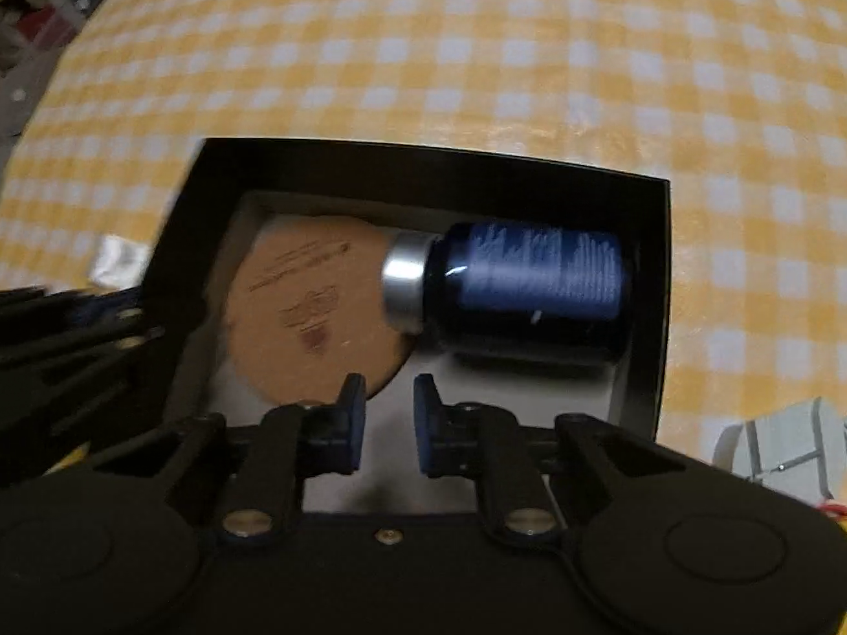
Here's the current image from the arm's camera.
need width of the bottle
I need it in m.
about 0.050 m
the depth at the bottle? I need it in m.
about 0.165 m
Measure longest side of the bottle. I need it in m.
about 0.091 m
